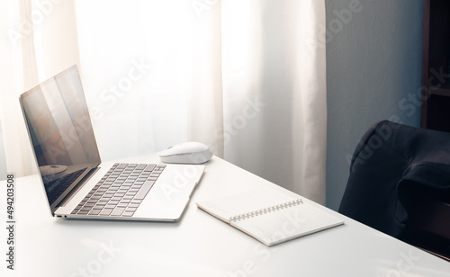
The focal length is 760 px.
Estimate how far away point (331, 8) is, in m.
1.906
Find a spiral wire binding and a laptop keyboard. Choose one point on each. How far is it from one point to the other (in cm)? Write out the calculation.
Spiral wire binding: pixel (266, 209), depth ≈ 118.6 cm
Laptop keyboard: pixel (120, 191), depth ≈ 127.3 cm
Gap across the image ≈ 24.3 cm
Depth gap = 127.3 - 118.6 = 8.7 cm
Total distance = sqrt(gap across the image^2 + depth gap^2) = sqrt(24.3^2 + 8.7^2) = 25.8 cm
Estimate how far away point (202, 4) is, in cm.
166.3
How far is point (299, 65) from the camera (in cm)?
181.7
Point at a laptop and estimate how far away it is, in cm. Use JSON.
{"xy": [86, 168], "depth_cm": 134.0}
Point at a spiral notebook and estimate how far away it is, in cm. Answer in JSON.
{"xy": [270, 216], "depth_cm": 116.6}
